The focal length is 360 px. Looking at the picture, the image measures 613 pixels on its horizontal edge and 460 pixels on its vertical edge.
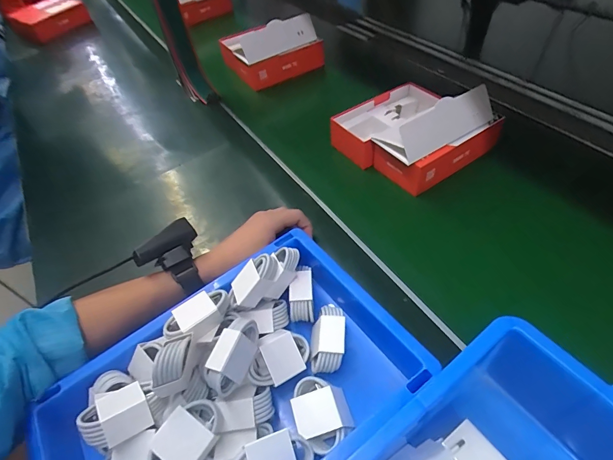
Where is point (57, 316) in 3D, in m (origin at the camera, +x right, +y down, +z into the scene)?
(-0.240, 0.083, 0.344)

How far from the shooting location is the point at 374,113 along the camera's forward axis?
609 millimetres

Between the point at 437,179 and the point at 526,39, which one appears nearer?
the point at 437,179

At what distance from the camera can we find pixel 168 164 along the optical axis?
628 mm

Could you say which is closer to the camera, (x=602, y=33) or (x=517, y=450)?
(x=517, y=450)

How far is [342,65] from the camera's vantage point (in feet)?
3.995

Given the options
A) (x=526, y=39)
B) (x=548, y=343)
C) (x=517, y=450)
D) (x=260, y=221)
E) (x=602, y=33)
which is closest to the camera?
(x=548, y=343)

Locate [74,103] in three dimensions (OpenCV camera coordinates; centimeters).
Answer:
(-69.2, -37.7, 106.0)

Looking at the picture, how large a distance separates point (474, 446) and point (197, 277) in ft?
1.024

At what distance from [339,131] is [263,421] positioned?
1.404ft

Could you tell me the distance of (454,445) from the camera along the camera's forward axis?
28.9 centimetres

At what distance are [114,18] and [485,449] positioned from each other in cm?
149.3

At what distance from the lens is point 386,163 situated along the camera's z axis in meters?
0.541

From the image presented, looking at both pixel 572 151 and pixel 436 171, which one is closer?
pixel 436 171

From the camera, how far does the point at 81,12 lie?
3.661ft

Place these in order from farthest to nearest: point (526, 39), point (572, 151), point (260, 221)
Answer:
point (526, 39), point (572, 151), point (260, 221)

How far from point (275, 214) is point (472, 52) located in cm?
113.2

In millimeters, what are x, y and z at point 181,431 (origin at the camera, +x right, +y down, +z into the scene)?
(-99, 161, 284)

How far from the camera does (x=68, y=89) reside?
1046mm

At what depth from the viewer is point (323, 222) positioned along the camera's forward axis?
0.509m

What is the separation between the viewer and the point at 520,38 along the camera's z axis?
3.880 ft

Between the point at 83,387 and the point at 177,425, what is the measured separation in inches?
4.55

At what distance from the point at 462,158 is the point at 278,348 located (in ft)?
1.291
